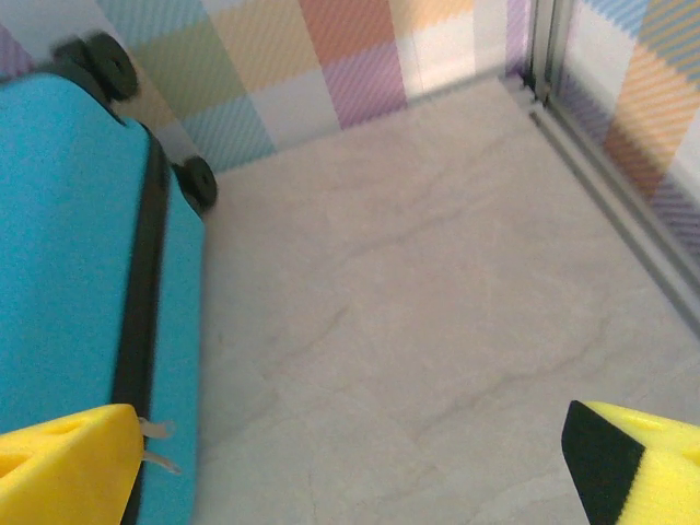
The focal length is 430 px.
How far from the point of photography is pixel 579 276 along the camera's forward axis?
34.9cm

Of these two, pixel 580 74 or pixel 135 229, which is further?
pixel 580 74

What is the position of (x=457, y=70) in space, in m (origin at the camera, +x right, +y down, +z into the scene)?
(0.134, -0.230, 0.509)

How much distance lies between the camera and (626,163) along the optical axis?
437 mm

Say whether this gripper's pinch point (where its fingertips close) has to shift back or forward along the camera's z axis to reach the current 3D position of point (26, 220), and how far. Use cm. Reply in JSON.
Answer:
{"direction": "forward", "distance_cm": 14.8}

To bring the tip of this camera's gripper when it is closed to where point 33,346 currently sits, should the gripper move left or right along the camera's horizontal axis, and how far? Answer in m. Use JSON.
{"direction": "left", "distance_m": 0.159}

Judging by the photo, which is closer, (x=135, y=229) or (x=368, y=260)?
(x=135, y=229)

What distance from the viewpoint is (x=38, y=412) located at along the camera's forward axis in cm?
20.7

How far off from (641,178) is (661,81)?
0.313 feet

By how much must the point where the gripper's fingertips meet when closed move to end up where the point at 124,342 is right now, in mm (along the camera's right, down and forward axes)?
(-142, 15, 179)

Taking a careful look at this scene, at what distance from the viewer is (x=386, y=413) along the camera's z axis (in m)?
0.329

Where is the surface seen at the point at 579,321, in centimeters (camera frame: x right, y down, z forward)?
(18.1, 4.4, 32.9)

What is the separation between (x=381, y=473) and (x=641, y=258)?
0.271m

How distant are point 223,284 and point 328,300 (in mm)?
118

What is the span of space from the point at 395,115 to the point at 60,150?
14.16 inches

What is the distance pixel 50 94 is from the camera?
291mm

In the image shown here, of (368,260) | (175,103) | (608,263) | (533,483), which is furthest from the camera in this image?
(175,103)

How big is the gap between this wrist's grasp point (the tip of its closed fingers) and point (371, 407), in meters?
0.254

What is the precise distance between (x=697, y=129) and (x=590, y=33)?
0.519ft

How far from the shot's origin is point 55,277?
0.238 metres

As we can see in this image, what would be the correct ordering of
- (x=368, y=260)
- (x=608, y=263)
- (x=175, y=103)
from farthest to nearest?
(x=175, y=103)
(x=368, y=260)
(x=608, y=263)

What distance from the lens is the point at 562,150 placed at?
440mm

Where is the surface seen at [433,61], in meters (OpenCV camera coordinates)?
(0.103, -0.235, 0.496)

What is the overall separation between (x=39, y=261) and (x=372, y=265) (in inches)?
10.24

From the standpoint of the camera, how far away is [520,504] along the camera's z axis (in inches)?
10.85

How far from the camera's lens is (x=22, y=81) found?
0.299 metres

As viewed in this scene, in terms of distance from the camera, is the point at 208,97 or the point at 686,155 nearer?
the point at 686,155
